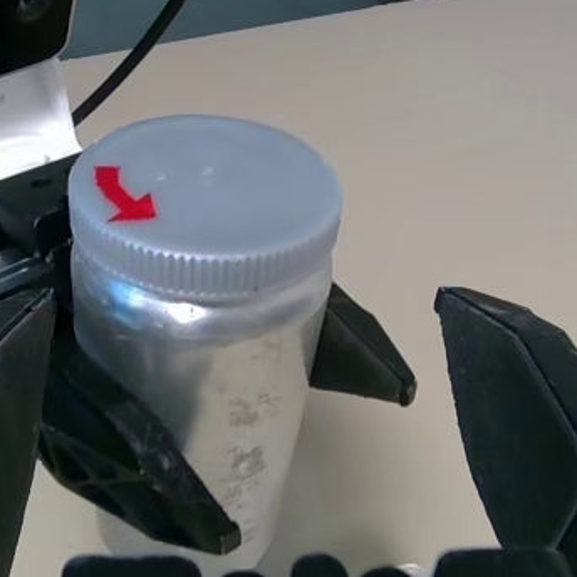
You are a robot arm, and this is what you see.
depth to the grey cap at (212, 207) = 13.1 cm
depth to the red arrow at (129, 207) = 12.9 cm
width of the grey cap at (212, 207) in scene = 5.4 cm
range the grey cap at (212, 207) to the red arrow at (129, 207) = 1.6 cm
